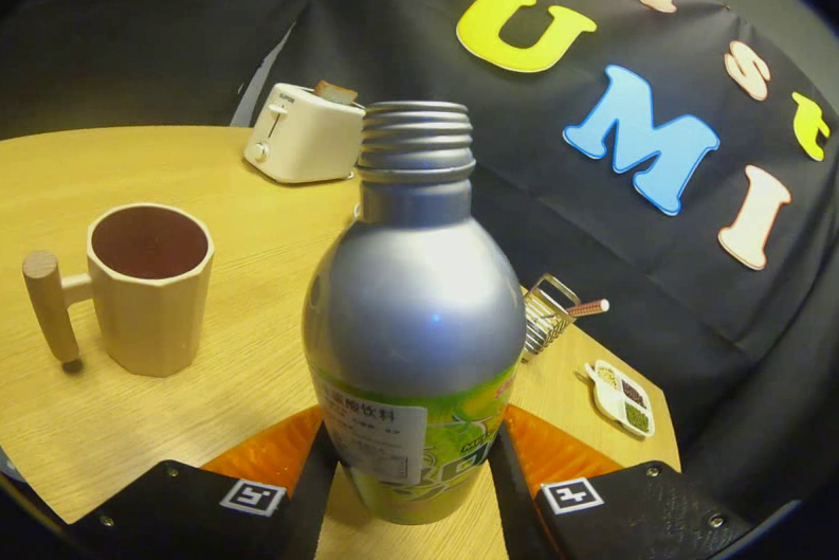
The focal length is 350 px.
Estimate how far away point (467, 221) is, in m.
0.087
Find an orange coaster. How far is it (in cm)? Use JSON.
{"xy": [260, 453], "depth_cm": 9.3}
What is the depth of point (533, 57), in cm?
61.6
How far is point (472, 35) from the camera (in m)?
0.645
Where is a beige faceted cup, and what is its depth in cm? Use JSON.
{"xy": [150, 297], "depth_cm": 14.8}
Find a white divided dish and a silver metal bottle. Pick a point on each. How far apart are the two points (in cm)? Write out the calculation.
White divided dish: pixel (622, 397), depth: about 41.3 cm
Silver metal bottle: pixel (414, 297), depth: about 7.5 cm
Offset across the image: about 36.8 cm
Depth offset = 41.3 - 7.5 = 33.8 cm
Total distance = sqrt(offset across the image^2 + depth offset^2) = sqrt(36.8^2 + 33.8^2) = 50.0 cm
